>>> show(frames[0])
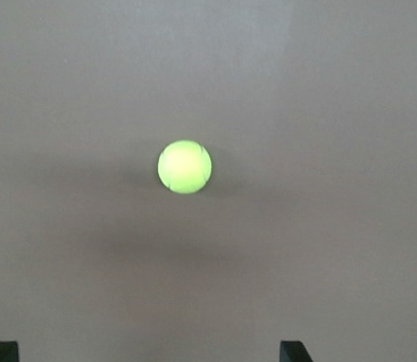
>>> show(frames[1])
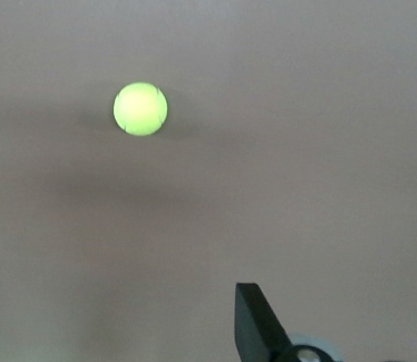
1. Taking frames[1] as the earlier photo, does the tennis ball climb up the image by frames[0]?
no
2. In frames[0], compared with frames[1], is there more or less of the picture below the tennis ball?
less
